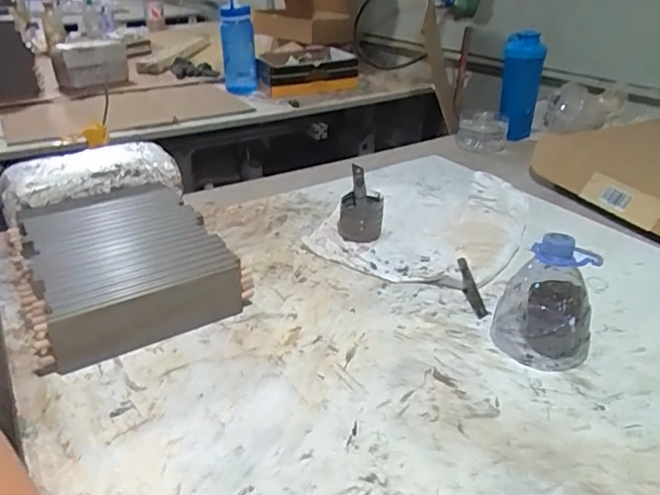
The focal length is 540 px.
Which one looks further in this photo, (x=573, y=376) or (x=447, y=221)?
(x=447, y=221)

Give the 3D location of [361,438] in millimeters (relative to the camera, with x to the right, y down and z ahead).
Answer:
(28, 173, 492)

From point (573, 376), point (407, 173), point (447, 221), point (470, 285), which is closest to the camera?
point (573, 376)

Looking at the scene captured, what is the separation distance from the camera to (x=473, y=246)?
0.80 m

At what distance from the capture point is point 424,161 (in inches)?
45.03

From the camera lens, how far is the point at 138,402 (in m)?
0.53

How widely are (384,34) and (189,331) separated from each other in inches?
86.29

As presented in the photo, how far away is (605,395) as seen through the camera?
0.54m

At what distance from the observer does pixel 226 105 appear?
206.1cm

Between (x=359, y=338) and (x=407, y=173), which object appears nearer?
(x=359, y=338)

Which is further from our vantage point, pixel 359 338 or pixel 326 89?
pixel 326 89

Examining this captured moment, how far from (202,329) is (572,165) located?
773 mm

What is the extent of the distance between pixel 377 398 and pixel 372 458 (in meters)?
0.07

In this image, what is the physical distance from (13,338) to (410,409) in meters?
0.45

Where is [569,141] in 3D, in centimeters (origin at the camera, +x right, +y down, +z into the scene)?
(44.0, -19.5, 99.8)

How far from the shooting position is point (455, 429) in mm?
504

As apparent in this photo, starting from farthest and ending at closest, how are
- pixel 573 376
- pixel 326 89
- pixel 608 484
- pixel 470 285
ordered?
pixel 326 89 → pixel 470 285 → pixel 573 376 → pixel 608 484

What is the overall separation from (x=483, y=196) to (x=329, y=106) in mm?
1172

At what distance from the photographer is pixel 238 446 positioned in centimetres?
48.7

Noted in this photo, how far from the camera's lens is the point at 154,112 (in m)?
1.75

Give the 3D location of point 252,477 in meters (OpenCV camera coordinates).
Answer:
(-0.065, 0.192, 0.454)

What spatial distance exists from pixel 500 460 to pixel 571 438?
0.248ft

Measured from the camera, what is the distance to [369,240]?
0.83 meters
